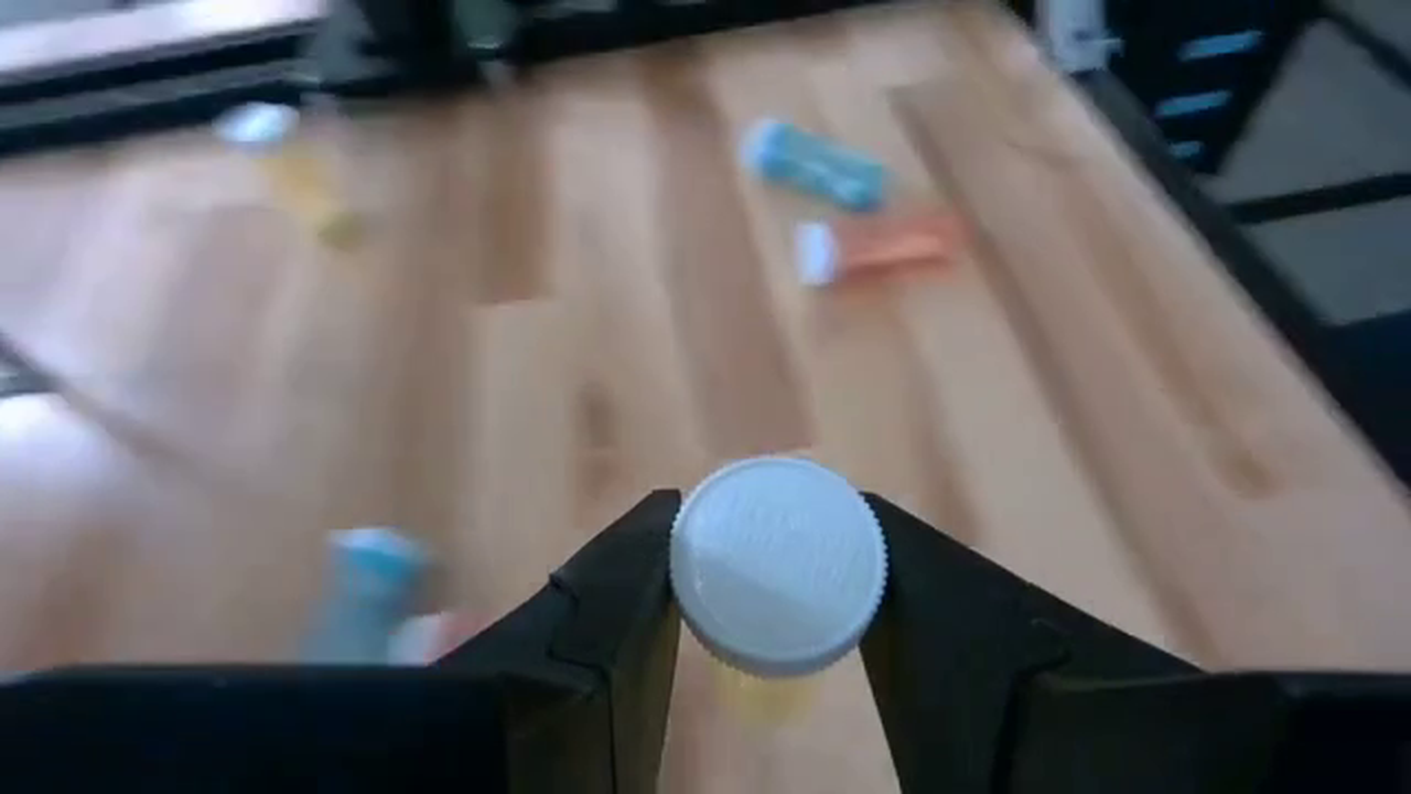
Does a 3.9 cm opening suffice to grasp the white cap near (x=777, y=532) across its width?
yes
